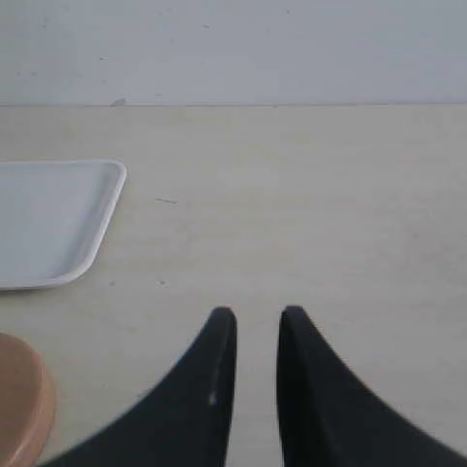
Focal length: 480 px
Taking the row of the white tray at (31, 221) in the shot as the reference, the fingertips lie below it.
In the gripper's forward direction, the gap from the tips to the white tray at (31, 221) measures 12.7 inches.
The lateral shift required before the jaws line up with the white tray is 8.4 inches left.
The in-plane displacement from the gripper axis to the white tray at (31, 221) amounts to 8.4 inches left and 3.7 inches down.
